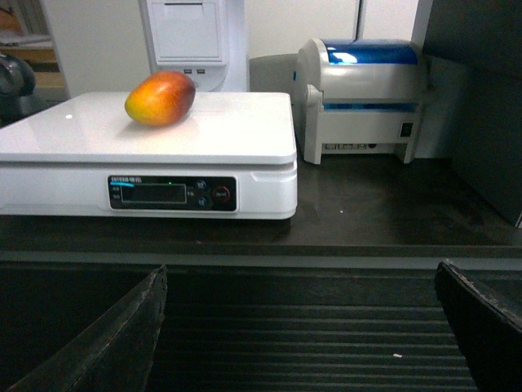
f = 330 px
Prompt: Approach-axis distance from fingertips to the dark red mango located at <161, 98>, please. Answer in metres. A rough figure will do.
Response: Still 0.30 m.

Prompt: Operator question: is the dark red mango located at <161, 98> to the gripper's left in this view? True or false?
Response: true

